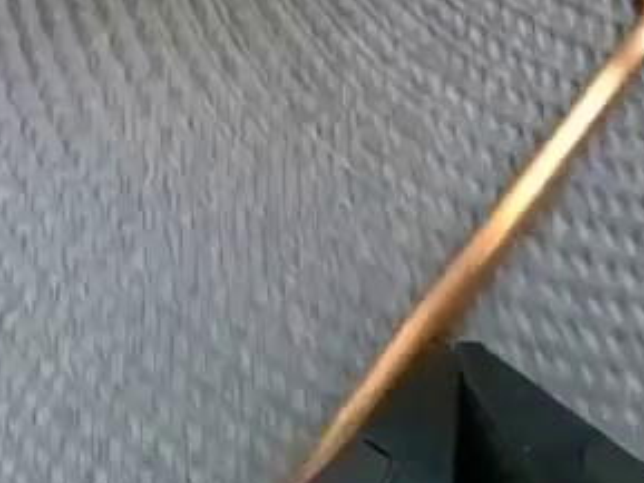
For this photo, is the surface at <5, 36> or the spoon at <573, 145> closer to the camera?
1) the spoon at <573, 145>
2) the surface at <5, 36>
1) the spoon at <573, 145>
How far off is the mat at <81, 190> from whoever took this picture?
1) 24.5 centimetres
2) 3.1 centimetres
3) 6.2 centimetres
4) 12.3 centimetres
4) 12.3 centimetres
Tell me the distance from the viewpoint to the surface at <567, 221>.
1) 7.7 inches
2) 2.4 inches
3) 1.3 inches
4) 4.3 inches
4) 4.3 inches
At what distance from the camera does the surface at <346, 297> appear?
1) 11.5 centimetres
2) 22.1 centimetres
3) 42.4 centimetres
1) 11.5 centimetres
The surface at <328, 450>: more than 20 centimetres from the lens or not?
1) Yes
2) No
2) No
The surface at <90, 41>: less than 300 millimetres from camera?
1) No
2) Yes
2) Yes
